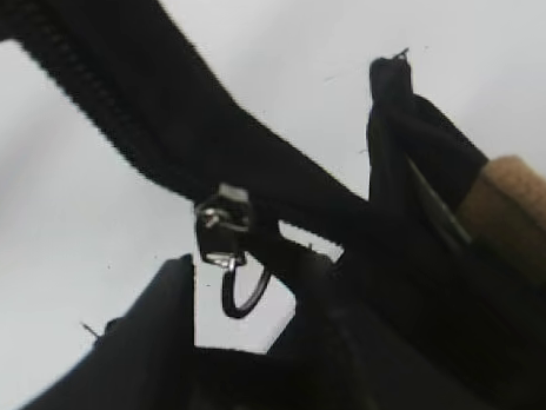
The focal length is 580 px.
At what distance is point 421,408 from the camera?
71 mm

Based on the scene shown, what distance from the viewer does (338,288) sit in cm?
10.3

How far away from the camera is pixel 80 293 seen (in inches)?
13.21

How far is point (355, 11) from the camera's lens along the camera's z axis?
0.359 m

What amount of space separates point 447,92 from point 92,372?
29.0 cm

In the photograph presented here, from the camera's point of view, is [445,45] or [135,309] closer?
[135,309]

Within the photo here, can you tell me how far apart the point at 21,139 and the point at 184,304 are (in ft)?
1.074

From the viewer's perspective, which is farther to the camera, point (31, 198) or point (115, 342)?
point (31, 198)

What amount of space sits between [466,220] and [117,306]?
0.806ft

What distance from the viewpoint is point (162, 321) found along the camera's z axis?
9.1 cm

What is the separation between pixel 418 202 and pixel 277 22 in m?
0.270

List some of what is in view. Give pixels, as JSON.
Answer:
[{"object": "zipper", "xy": [95, 98]}]

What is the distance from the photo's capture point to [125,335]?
0.087m

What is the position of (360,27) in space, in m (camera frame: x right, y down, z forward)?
(0.054, -0.109, 0.355)

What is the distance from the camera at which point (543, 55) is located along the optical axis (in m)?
0.322

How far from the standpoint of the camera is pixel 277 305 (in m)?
0.308

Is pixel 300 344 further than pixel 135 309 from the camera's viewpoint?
Yes

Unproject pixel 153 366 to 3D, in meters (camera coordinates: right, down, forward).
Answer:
(-0.016, 0.022, 0.080)
